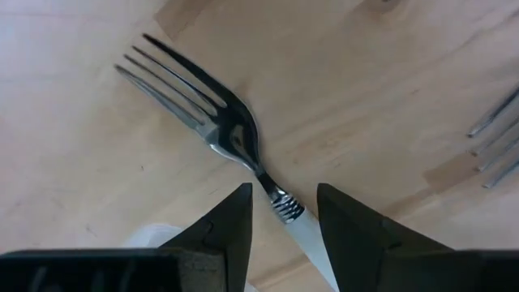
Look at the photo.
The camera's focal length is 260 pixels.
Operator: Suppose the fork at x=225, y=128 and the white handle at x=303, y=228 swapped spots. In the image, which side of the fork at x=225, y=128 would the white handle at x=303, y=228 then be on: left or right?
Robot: left
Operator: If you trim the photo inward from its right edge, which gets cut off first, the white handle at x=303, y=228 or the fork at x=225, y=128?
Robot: the white handle
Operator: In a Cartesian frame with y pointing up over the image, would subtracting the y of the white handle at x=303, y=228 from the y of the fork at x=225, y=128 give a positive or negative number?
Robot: positive
